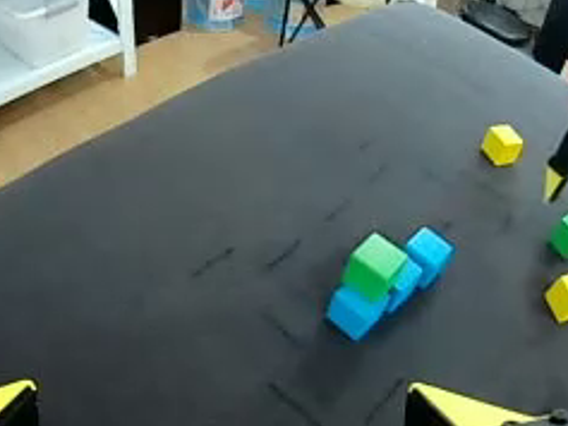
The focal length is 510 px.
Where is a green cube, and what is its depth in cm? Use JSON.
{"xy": [379, 257], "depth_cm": 32.0}
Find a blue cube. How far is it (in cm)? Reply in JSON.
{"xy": [427, 250], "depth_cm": 36.3}
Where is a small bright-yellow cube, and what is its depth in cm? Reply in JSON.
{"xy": [502, 142], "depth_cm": 46.7}
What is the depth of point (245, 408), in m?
0.306
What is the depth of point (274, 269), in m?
0.383
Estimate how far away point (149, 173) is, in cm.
44.8
